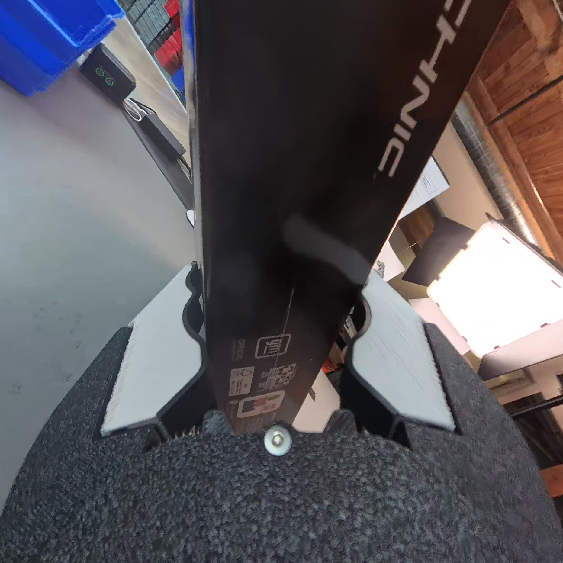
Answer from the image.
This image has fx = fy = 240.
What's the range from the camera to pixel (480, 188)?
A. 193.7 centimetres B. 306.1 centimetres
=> B
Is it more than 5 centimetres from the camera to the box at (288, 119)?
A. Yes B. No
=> A
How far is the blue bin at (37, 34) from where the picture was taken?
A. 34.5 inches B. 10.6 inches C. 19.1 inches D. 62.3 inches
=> B
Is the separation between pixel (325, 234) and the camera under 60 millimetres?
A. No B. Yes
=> A
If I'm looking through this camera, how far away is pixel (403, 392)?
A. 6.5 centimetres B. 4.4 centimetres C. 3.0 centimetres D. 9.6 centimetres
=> A
